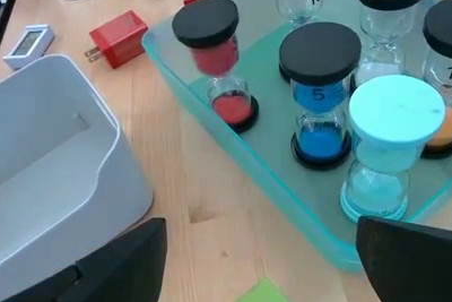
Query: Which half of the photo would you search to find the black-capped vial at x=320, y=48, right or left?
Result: right
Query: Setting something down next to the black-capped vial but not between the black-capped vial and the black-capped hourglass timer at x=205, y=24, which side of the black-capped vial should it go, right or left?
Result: right
